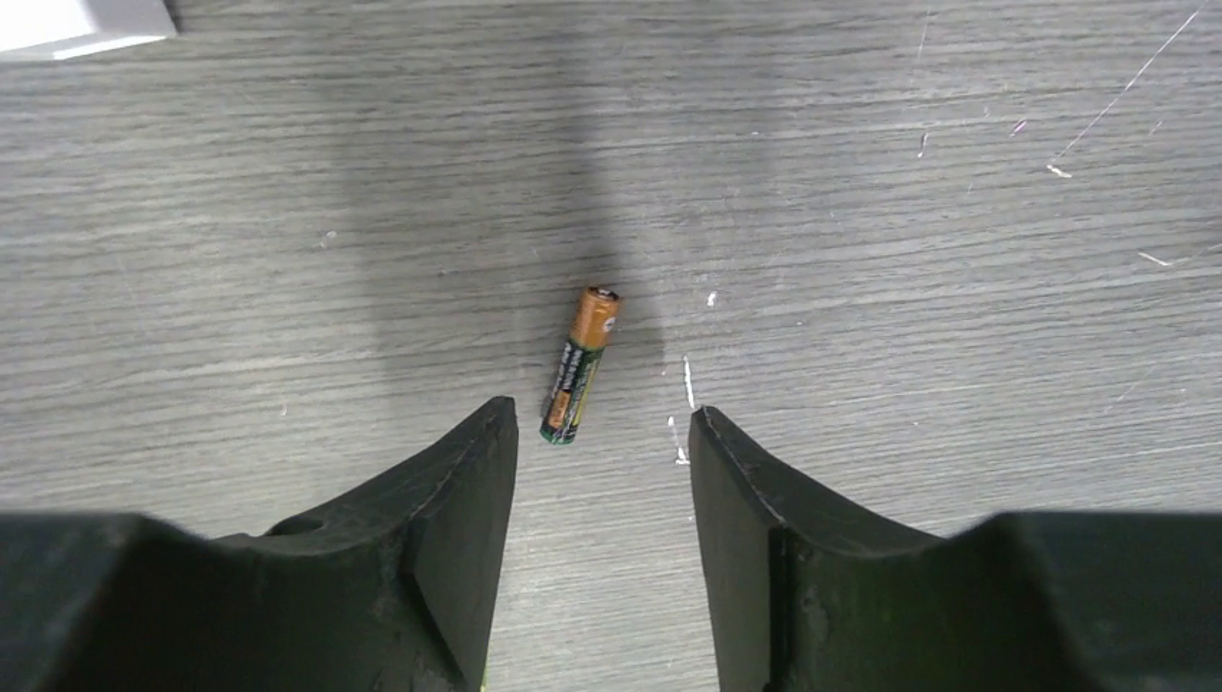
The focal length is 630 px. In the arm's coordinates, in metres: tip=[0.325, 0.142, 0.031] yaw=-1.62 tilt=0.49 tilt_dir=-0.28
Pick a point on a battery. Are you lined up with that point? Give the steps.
Battery: pixel (600, 302)
Spot straight below the gripper: (595, 386)
Gap right in the image ≈ 0.001 m
Gap up in the image ≈ 0.025 m
Image right, in the arm's axes = (cos(yaw), sin(yaw)) = (cos(-1.62), sin(-1.62)) = (-0.049, -0.999)
Image up, in the arm's axes = (-sin(yaw), cos(yaw)) = (0.999, -0.049)
Move = gap right × image right + gap up × image up = 0.001 × (-0.049, -0.999) + 0.025 × (0.999, -0.049) = (0.025, -0.002) m
Target = tip + move = (0.325, 0.142) + (0.025, -0.002) = (0.350, 0.140) m
Length of the move = √(0.025² + (-0.002)²) = 0.025 m
Lined up (within 0.02 m)? 0.025 ≥ 0.02, so no
